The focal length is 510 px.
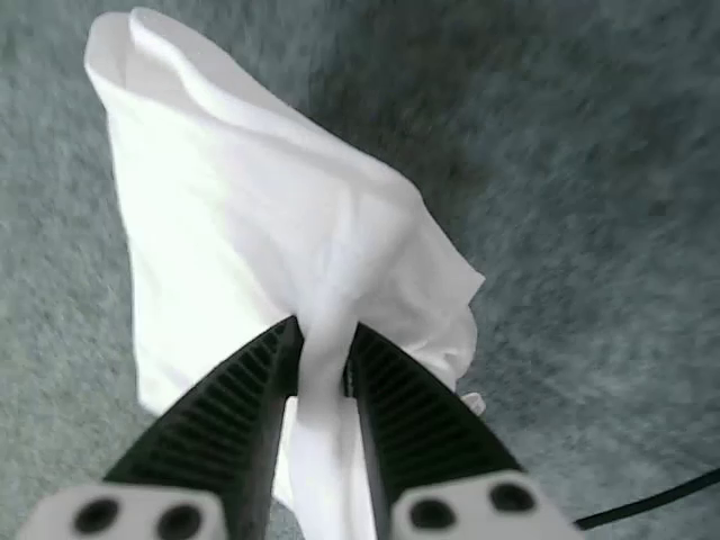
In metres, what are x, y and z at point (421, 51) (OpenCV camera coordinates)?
(0.024, -0.074, 0.180)

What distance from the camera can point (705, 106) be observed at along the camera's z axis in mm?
160

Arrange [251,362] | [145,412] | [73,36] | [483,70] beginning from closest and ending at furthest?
1. [251,362]
2. [483,70]
3. [73,36]
4. [145,412]

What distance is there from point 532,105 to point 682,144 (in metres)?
0.05

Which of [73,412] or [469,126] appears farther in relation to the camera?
[73,412]

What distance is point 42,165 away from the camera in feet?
0.80

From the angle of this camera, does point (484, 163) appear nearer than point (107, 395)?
Yes

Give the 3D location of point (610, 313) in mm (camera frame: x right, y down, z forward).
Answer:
(92, 18, 183)

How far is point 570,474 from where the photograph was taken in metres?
0.20

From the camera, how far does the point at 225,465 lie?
8.4 cm

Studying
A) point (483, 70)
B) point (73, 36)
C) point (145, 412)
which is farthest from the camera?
point (145, 412)

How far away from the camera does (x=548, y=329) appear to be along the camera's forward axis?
19.1 cm

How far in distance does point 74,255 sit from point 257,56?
13.5 centimetres

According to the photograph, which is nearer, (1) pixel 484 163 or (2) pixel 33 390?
(1) pixel 484 163

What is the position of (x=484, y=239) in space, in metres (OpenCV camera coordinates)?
(0.049, -0.009, 0.190)

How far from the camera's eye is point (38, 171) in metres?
0.24

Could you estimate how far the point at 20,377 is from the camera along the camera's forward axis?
0.28 meters

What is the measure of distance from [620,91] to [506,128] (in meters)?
0.04

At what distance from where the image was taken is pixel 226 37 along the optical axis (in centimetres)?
19.9

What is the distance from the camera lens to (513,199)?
0.18 metres

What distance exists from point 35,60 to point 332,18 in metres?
0.14

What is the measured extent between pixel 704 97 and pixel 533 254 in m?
0.07

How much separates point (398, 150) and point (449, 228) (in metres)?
0.04
